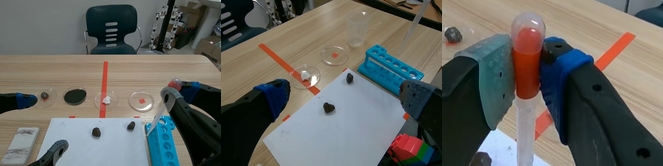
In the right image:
[request] Give the depth of the small rock seen at (451,34) relative to the camera. No need to be exact.
[reply] 54 cm
[request] Could you estimate how far the spot at (582,64) is from the camera? No need to be exact.
[reply] 10 cm
[request] depth from camera for the spot at (464,160)
No need to be exact.
[reply] 9 cm
[request] Quick one: depth of the spot at (450,134)? No need to be exact.
[reply] 9 cm
[request] More than 10 cm between the camera and the spot at (449,125)? Reply YES or NO.
[reply] NO
[request] Check whether the distance from the camera to the spot at (485,126) exceeds 5.5 cm. Reply YES or NO.
[reply] YES
